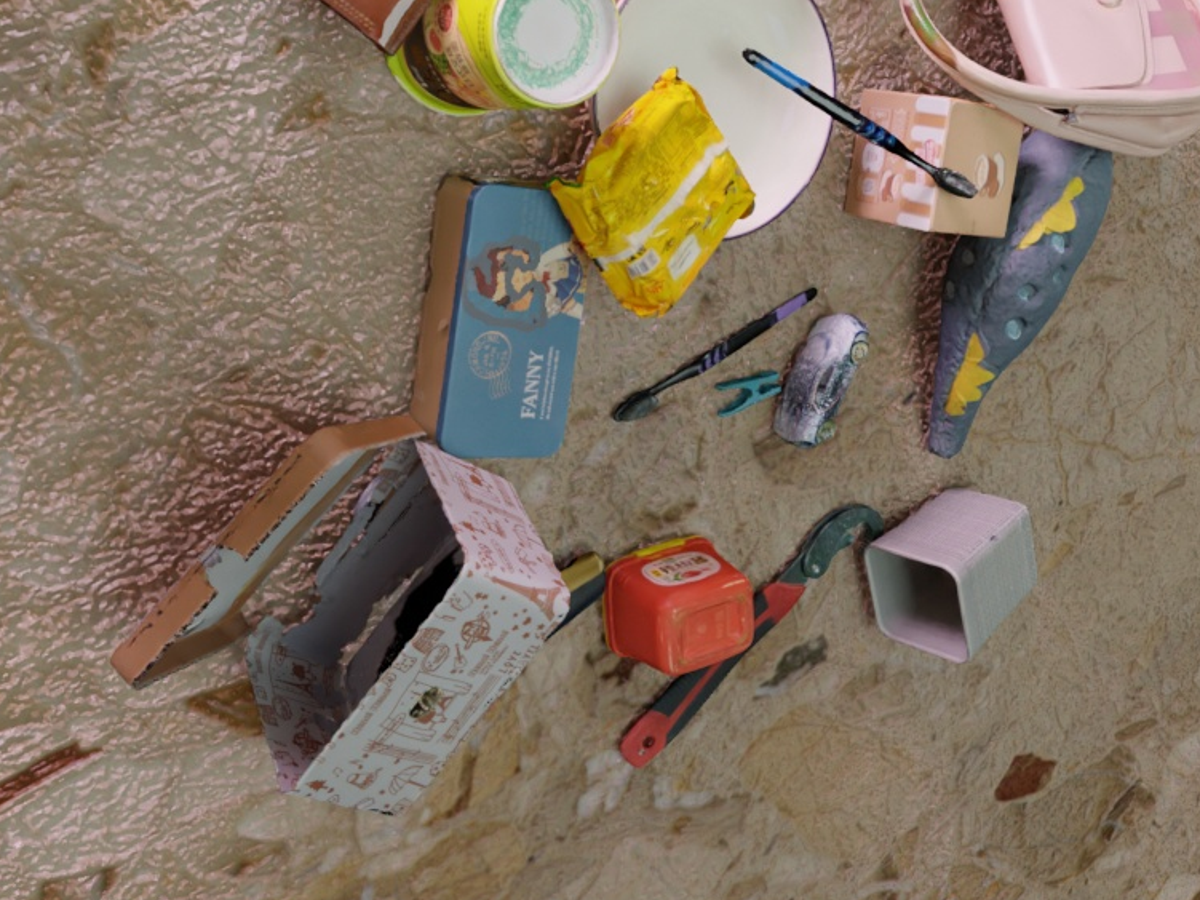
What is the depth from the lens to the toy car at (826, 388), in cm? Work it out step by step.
Opposite edges: (846, 313), (791, 443)
Actual size across the view ~ 10.3 cm
Size in pixels = sqrt((846 - 791)**2 + (443 - 313)**2) = 141 px
Focal length ~ 1470 px
Distance from the camera = focal length * actual size / size in pixels = 1470 * 10.3 / 141 = 107.4 cm
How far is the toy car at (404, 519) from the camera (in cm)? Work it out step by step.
Opposite edges: (363, 557), (448, 520)
Actual size across the view ~ 5.8 cm
Size in pixels = sqrt((448 - 363)**2 + (557 - 520)**2) = 93 px
Distance from the camera = focal length * actual size / size in pixels = 1470 * 5.8 / 93 = 91.7 cm
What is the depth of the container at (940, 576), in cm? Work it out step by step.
Opposite edges: (865, 573), (1037, 573)
Actual size across the view ~ 13.6 cm
Size in pixels = 1037 - 865 = 172 px
Distance from the camera = focal length * actual size / size in pixels = 1470 * 13.6 / 172 = 116.2 cm
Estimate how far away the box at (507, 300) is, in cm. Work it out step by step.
Opposite edges: (518, 184), (484, 460)
Actual size across the view ~ 17.1 cm
Size in pixels = sqrt((518 - 484)**2 + (460 - 184)**2) = 278 px
Distance from the camera = focal length * actual size / size in pixels = 1470 * 17.1 / 278 = 90.4 cm
